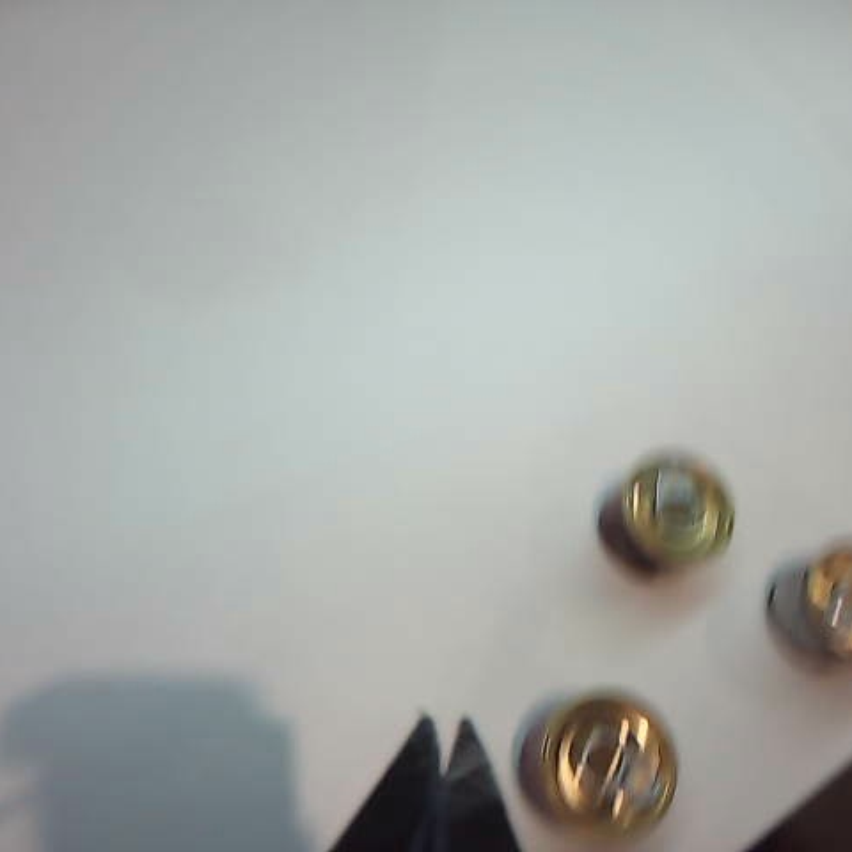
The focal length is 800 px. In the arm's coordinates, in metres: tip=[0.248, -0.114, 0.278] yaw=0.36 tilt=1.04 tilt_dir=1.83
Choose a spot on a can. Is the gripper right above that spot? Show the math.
Can: at (597, 753)
Going straight down, the gripper lands at: (372, 848)
Gap right in the image ≈ 0.082 m
Gap up in the image ≈ 0.033 m
Image right, in the arm's axes = (cos(yaw), sin(yaw)) = (cos(0.36), sin(0.36)) = (0.936, 0.352)
Image up, in the arm's axes = (-sin(yaw), cos(yaw)) = (-0.352, 0.936)
Move = gap right × image right + gap up × image up = 0.082 × (0.936, 0.352) + 0.033 × (-0.352, 0.936) = (0.065, 0.060) m
Target = tip + move = (0.248, -0.114) + (0.065, 0.060) = (0.313, -0.054) m
Distance to move = √(0.065² + 0.060²) = 0.088 m
Lined up (within 0.02 m)? 0.088 ≥ 0.02, so no
